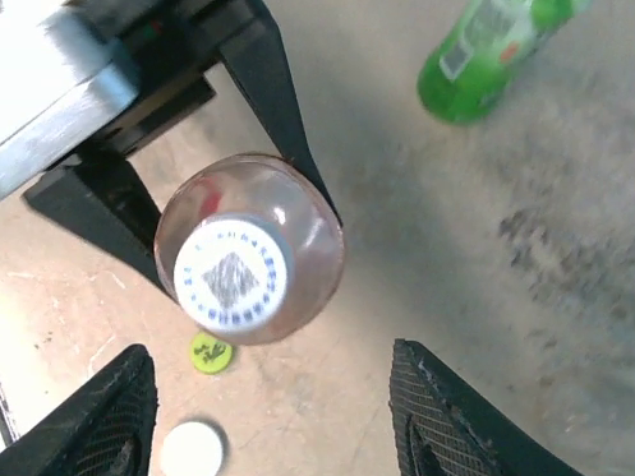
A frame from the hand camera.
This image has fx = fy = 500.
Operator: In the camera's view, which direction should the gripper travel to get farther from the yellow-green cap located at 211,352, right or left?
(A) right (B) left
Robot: A
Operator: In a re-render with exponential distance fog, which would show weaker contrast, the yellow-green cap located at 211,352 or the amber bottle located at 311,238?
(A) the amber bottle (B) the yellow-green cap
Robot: B
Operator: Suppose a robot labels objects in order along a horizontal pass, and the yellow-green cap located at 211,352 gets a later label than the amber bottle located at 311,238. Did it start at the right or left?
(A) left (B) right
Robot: B
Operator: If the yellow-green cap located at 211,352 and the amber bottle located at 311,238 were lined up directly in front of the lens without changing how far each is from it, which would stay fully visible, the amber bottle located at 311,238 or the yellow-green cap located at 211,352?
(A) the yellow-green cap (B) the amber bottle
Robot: B
